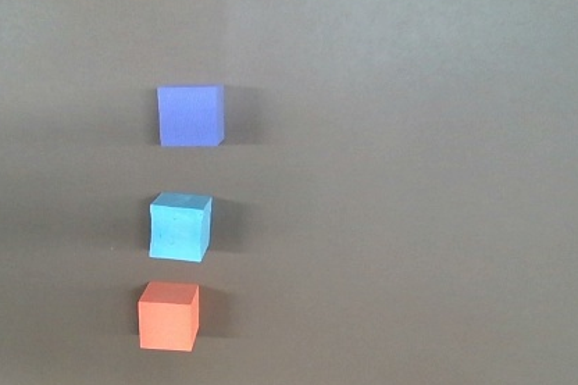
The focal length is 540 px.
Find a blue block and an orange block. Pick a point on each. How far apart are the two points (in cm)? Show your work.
Blue block: pixel (192, 109), depth ≈ 54.1 cm
Orange block: pixel (167, 303), depth ≈ 61.6 cm
Difference across the image ≈ 20.9 cm
Depth difference = 61.6 - 54.1 = 7.5 cm
Total distance = √(difference across the image² + depth difference²) = √(20.9² + 7.5²) = 22.2 cm
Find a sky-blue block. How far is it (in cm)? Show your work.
Pixel: (179, 216)
Opposite edges: (152, 225), (208, 229)
Size in pixels = √((208 - 152)² + (229 - 225)²) = 56 px
Physical size ≈ 6.2 cm
Distance = focal length · physical size / size in pixels = 540 · 6.2 / 56 = 59.8 cm
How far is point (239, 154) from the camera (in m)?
0.613
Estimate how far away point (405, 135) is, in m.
0.587
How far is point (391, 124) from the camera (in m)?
0.586
